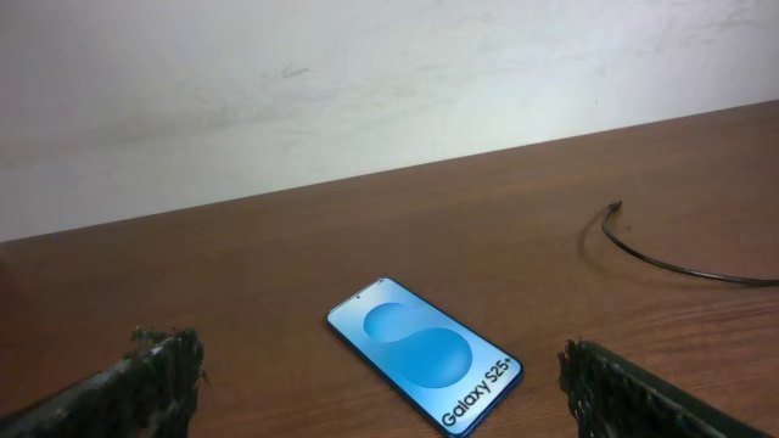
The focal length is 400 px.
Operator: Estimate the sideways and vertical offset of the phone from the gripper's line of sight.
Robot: 4.0cm to the right and 15.1cm down in the gripper frame.
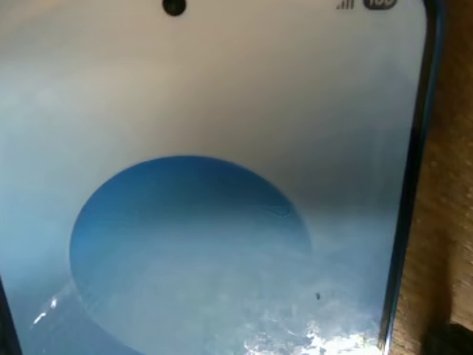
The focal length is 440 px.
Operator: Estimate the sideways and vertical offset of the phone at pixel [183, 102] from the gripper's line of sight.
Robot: 0.7cm to the left and 5.4cm up in the gripper frame.
